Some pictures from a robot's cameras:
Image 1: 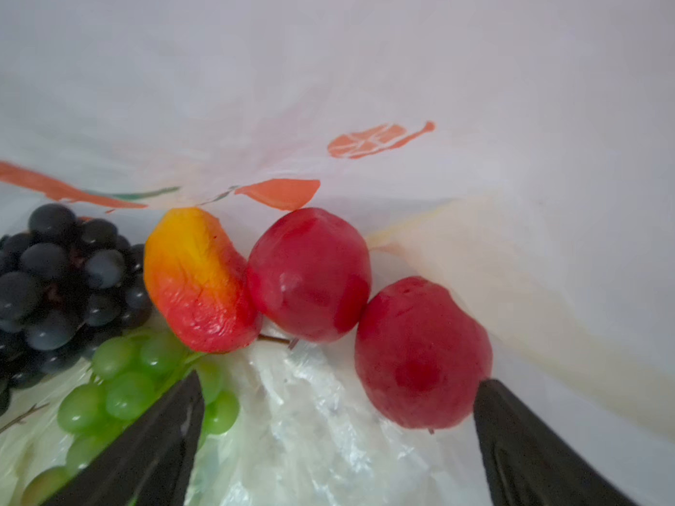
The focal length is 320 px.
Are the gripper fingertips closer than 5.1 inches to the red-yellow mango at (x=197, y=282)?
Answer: Yes.
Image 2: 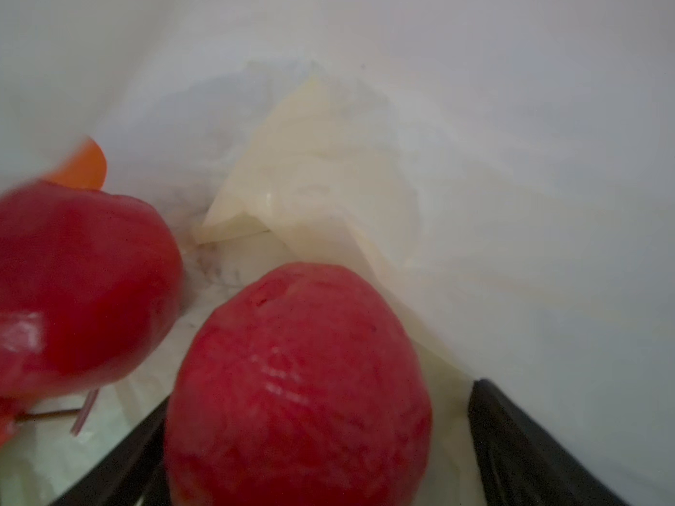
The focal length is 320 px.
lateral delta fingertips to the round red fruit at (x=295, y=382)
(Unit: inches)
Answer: 0.4 inches to the left.
